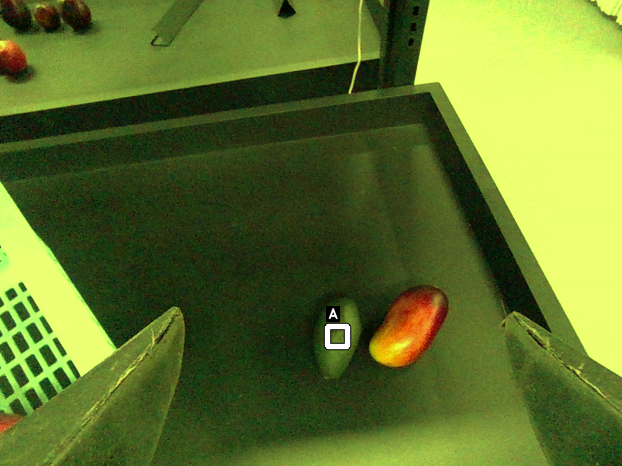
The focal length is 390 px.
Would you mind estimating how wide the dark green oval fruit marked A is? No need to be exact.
about 5 centimetres

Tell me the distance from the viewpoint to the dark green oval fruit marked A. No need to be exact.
about 44 centimetres

